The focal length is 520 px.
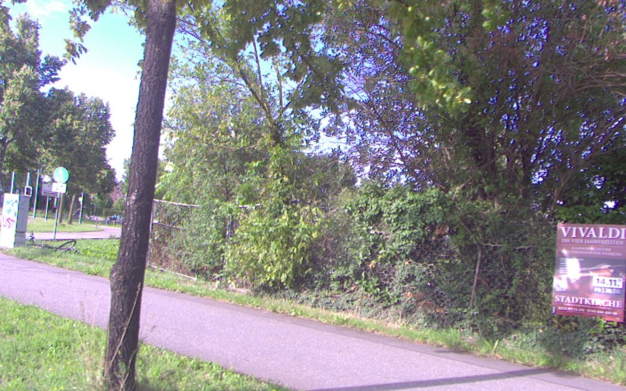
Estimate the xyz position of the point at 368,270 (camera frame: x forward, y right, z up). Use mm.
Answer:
(8830, 964, -1242)

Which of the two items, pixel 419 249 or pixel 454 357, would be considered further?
pixel 419 249

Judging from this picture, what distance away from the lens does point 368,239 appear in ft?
27.3

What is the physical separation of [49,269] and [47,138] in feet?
50.2

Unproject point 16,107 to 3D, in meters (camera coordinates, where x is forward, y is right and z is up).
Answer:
(23.26, -12.81, 3.59)

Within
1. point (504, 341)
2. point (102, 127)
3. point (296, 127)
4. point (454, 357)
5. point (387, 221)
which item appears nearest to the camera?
point (454, 357)

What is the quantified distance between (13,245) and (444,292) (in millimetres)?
12127

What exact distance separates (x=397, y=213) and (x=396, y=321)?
1.62 metres

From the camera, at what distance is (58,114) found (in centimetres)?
2538

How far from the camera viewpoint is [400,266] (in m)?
7.99

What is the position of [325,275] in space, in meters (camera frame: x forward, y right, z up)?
(8.82, 0.23, -1.33)

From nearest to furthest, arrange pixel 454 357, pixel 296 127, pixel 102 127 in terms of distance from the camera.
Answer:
pixel 454 357 → pixel 296 127 → pixel 102 127

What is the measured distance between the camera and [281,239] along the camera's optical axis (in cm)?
872

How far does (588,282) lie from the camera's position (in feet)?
21.5

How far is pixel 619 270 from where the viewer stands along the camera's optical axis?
645 cm

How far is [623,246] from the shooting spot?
6.48 m

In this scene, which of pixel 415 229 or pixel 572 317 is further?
pixel 415 229

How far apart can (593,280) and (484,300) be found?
4.63 feet

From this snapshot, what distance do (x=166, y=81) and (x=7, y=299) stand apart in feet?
16.5

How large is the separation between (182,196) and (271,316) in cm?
645

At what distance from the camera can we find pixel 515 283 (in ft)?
23.1

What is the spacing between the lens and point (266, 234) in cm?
882

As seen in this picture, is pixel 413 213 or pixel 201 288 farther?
pixel 201 288
